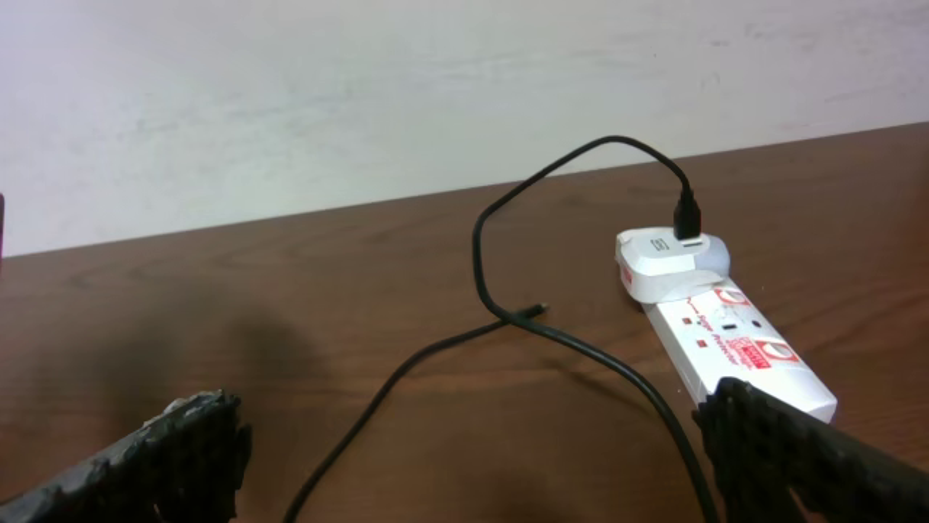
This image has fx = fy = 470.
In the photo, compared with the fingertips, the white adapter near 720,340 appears higher.
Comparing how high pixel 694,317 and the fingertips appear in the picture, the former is higher.
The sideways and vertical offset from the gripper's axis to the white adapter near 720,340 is 158 millimetres right and 93 millimetres down.
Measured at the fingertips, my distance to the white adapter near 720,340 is 250 millimetres.
